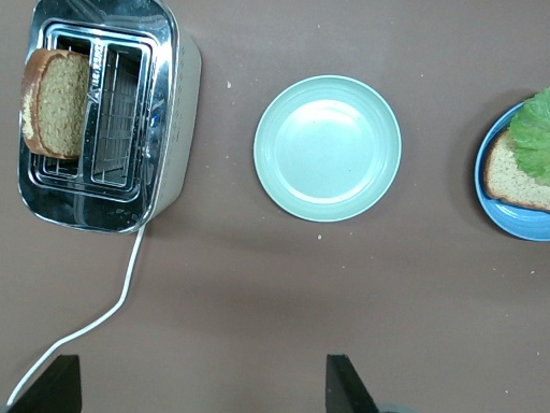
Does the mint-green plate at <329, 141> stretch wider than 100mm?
yes

